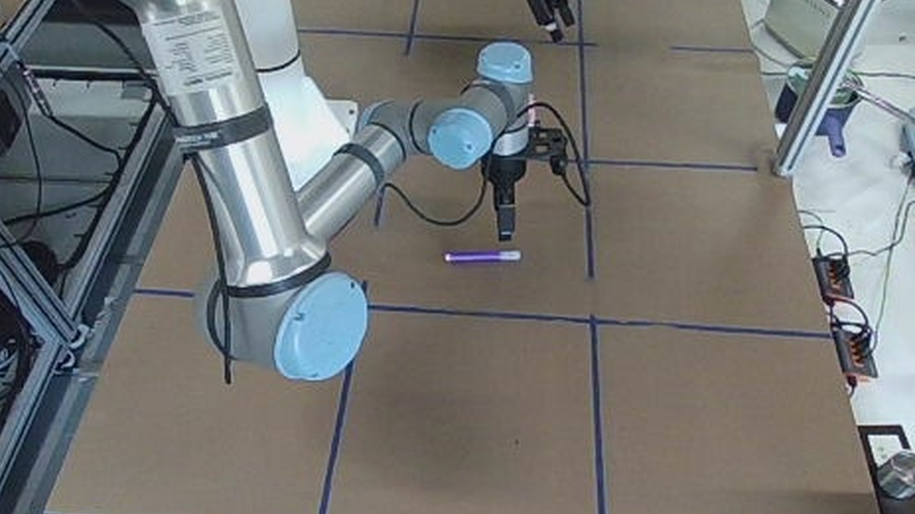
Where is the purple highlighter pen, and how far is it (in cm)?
(513, 255), 131.5 cm
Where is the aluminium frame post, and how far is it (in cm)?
(868, 6), 113.6 cm
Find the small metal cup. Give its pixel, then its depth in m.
(906, 475), 1.089 m
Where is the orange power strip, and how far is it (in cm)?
(835, 276), 137.9 cm
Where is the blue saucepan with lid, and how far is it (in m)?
(850, 89), 1.631 m
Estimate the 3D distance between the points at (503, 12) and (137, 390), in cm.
124.0
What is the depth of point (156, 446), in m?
1.10
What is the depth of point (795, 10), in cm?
178.8
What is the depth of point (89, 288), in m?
2.23
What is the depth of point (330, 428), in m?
1.12
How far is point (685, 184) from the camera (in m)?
1.43
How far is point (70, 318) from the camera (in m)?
2.14
